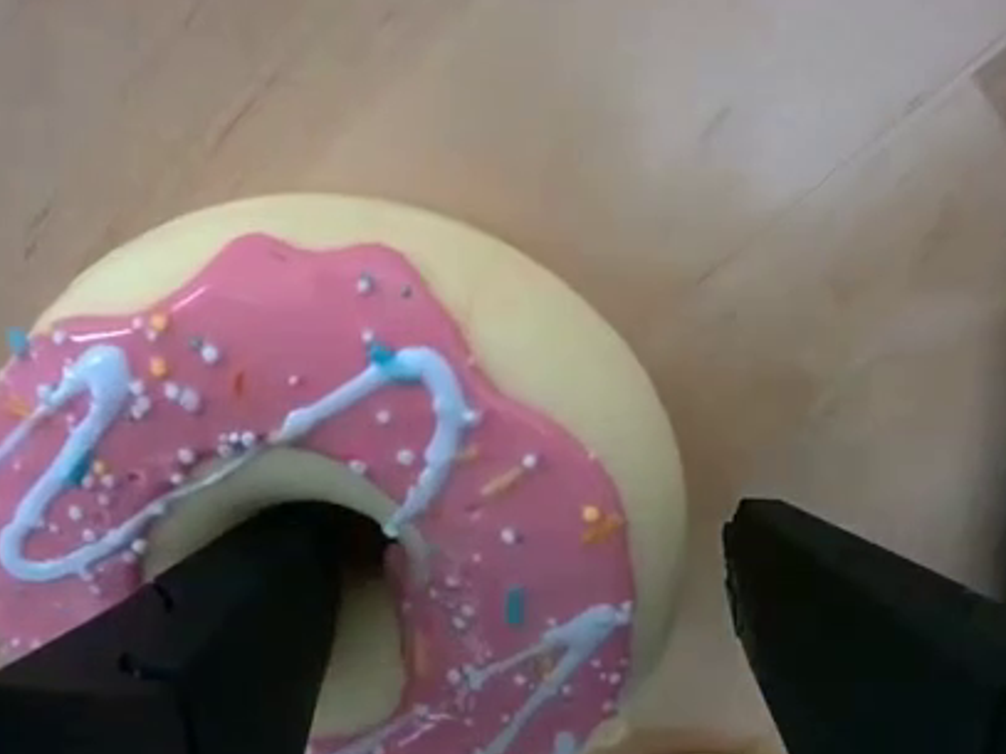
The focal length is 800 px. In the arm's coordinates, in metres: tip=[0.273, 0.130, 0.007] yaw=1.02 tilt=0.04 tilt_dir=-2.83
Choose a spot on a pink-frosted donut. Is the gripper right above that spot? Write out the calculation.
Pink-frosted donut: at (386, 465)
Spot straight below the gripper: (540, 523)
Gap right in the image ~ -0.017 m
Gap up in the image ~ 0.021 m
Image right, in the arm's axes = (cos(yaw), sin(yaw)) = (cos(1.02), sin(1.02)) = (0.523, 0.852)
Image up, in the arm's axes = (-sin(yaw), cos(yaw)) = (-0.852, 0.523)
Move = gap right * image right + gap up * image up = -0.017 * (0.523, 0.852) + 0.021 * (-0.852, 0.523) = (-0.027, -0.004) m
New position = tip + move = (0.273, 0.130) + (-0.027, -0.004) = (0.246, 0.126) m
Distance to move = sqrt((-0.027)**2 + (-0.004)**2) = 0.027 m
Lined up (within 0.02 m)? 0.027 >= 0.02, so no
